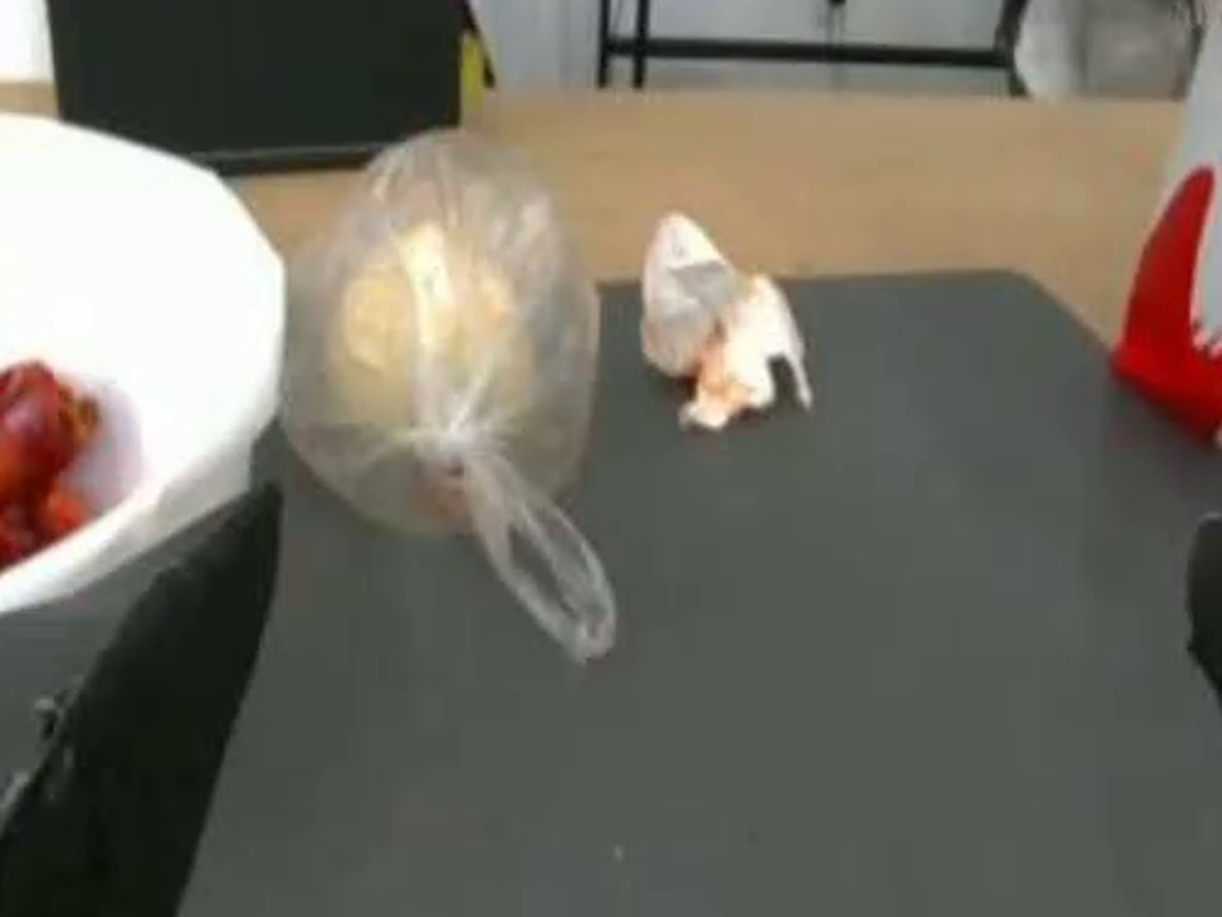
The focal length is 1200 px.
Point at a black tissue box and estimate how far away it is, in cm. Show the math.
Location: (245, 23)
Opposite edges: (49, 15), (459, 32)
Apparent size = sqrt((459 - 49)^2 + (32 - 15)^2) = 410 px
Actual size: about 19.7 cm
Depth = focal length * actual size / apparent size = 1200 * 19.7 / 410 = 57.7 cm
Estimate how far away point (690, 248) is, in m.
0.439
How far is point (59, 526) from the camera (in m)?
0.338
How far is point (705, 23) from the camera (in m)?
3.579
